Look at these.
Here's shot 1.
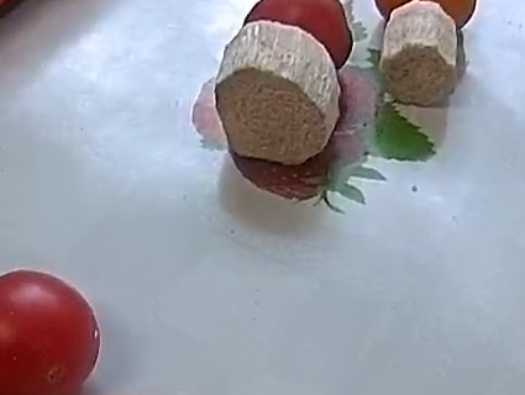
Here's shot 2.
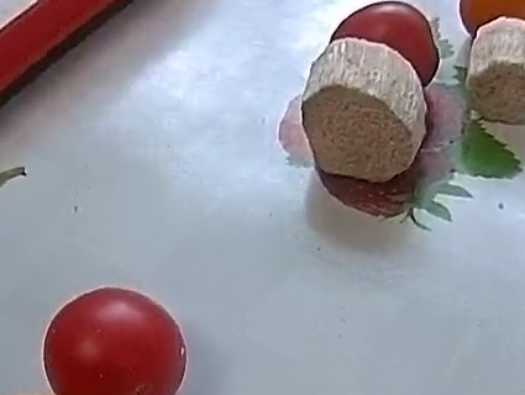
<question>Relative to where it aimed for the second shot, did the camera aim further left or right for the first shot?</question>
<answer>right</answer>
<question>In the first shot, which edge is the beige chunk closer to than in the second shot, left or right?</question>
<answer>left</answer>
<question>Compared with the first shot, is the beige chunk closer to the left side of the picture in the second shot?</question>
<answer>no</answer>
